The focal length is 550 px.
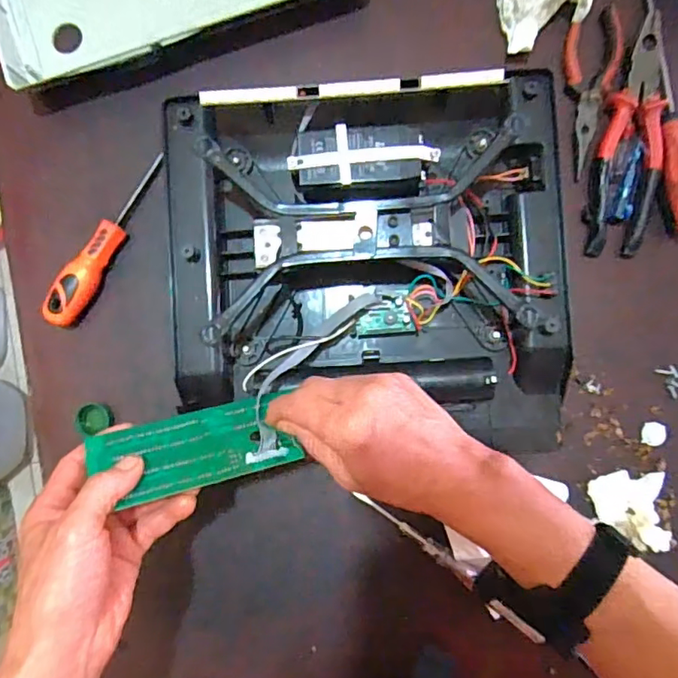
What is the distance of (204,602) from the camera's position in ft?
1.684

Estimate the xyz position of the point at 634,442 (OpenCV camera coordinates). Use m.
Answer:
(0.266, 0.093, 0.501)

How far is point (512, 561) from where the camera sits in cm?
32.8

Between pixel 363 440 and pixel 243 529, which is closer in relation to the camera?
pixel 363 440

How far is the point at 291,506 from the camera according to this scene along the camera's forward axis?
1.688 feet

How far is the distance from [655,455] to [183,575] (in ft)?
1.454

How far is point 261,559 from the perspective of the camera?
20.29 inches

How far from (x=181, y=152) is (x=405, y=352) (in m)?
0.264

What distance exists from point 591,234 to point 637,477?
22.2cm

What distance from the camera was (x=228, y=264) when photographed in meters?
0.507

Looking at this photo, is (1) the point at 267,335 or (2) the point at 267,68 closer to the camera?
(1) the point at 267,335

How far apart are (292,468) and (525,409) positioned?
0.714 ft

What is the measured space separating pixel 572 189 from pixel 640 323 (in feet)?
0.455

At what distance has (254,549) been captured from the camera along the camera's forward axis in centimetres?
51.6

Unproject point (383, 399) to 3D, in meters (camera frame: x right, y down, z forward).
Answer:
(0.028, 0.038, 0.349)

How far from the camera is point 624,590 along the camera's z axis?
303 millimetres

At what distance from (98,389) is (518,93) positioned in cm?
46.1

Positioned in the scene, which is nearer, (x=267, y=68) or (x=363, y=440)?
(x=363, y=440)

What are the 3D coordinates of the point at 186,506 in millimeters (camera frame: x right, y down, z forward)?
(-104, 115, 379)

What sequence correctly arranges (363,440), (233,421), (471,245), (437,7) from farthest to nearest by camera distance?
(437,7)
(471,245)
(233,421)
(363,440)

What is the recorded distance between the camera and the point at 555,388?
0.487 m

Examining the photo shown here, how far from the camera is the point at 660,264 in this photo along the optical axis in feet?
1.653

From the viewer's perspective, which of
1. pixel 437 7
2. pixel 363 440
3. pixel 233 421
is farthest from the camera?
pixel 437 7
